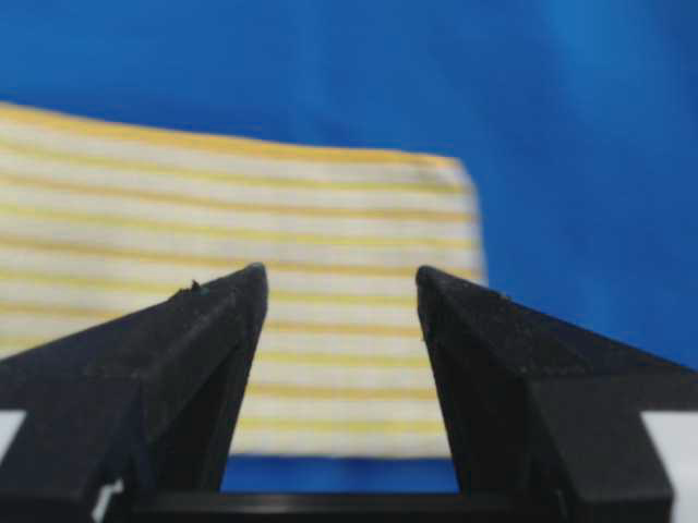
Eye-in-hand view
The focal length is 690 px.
* **the spot at pixel (x=36, y=262) range from camera:** 272 millimeters.
* **the spot at pixel (x=119, y=85) distance to camera:** 308 millimeters.
* **which nearer the spot at pixel (x=269, y=229) vs the spot at pixel (x=601, y=89):** The spot at pixel (x=269, y=229).
* **the spot at pixel (x=349, y=156) depth from viewpoint:** 312 millimeters.
* **real distance the spot at pixel (x=470, y=240) to the spot at pixel (x=36, y=262):** 182 millimeters.
* **camera depth of the spot at pixel (x=470, y=240):** 309 millimeters.
* **the spot at pixel (x=349, y=156) ↔ the spot at pixel (x=96, y=158) distance:** 108 millimeters.
